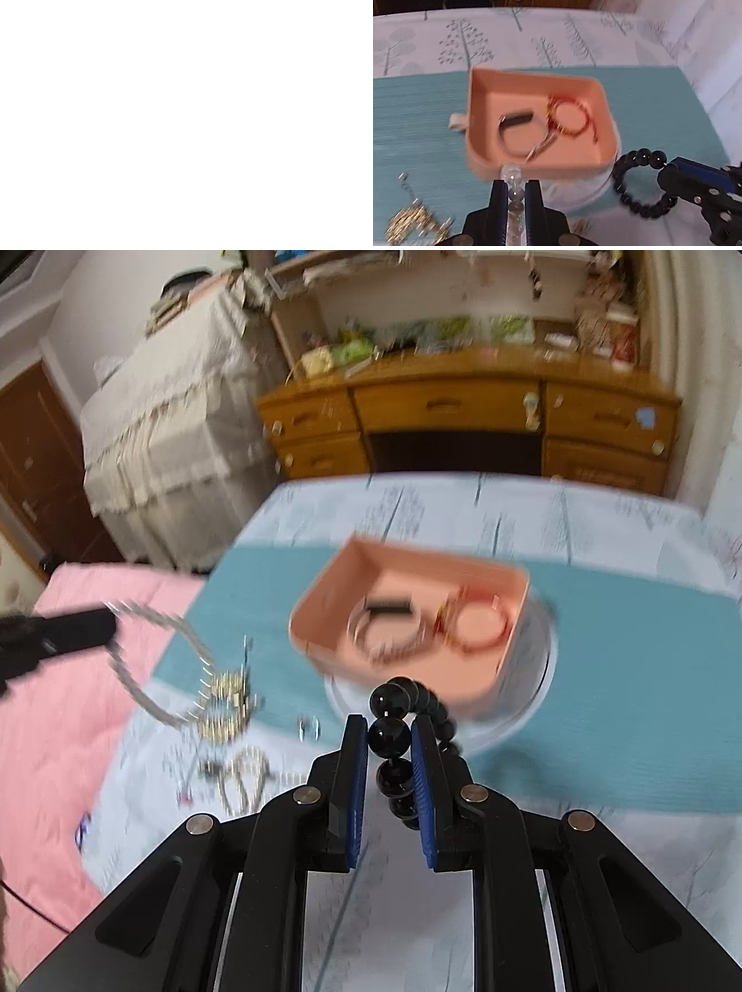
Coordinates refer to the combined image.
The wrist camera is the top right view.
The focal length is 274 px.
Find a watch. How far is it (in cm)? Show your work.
Position in the image: (520, 127)
Opposite edges: (501, 117), (542, 151)
Size in pixels = √((542 - 501)² + (151 - 117)²) = 53 px
Real size ≈ 6.7 cm
Distance from the camera = focal length × real size / size in pixels = 274 × 6.7 / 53 = 34.6 cm
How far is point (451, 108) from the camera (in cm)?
36.0
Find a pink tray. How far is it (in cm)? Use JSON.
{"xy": [480, 127], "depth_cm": 34.3}
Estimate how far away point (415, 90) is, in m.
0.367
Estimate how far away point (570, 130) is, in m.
0.362
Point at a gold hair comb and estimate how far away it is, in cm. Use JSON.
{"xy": [411, 221], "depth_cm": 26.8}
